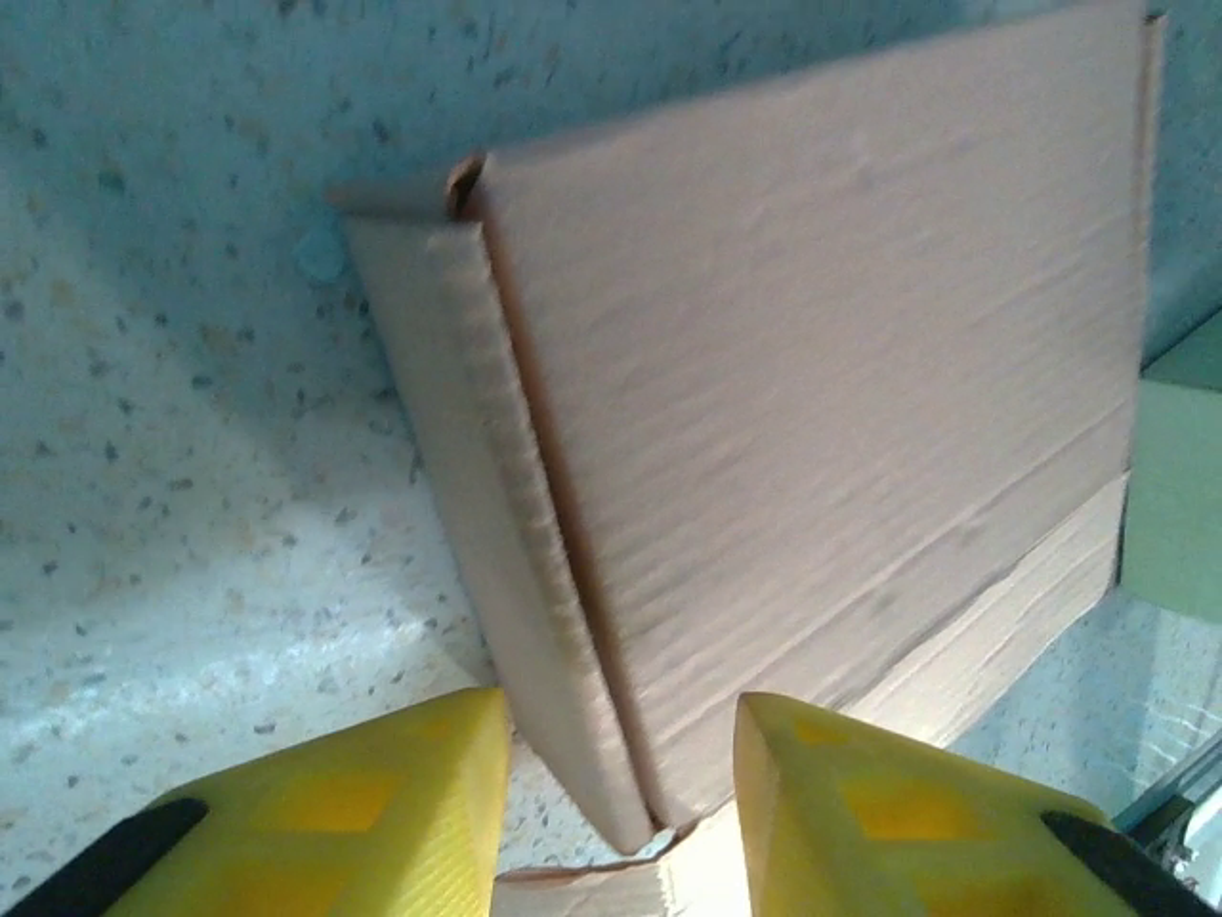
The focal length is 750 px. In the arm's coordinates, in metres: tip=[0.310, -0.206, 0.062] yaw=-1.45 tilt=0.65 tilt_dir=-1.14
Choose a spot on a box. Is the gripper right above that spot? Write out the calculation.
Box: at (1173, 516)
Going straight down, the gripper lands at: (570, 686)
Offset right in the image ~ 0.282 m
Offset up in the image ~ -0.043 m, ignoring height (the point only appears above the landing spot because of the viewpoint)
Image right, in the arm's axes = (cos(yaw), sin(yaw)) = (cos(-1.45), sin(-1.45)) = (0.121, -0.993)
Image up, in the arm's axes = (-sin(yaw), cos(yaw)) = (0.993, 0.121)
Move = offset right * image right + offset up * image up = 0.282 * (0.121, -0.993) + (-0.043) * (0.993, 0.121) = (-0.009, -0.285) m
Goal = tip + move = (0.310, -0.206) + (-0.009, -0.285) = (0.301, -0.491) m
Length of the move = sqrt((-0.009)**2 + (-0.285)**2) = 0.285 m
Lined up (within 0.02 m)? 0.285 >= 0.02, so no
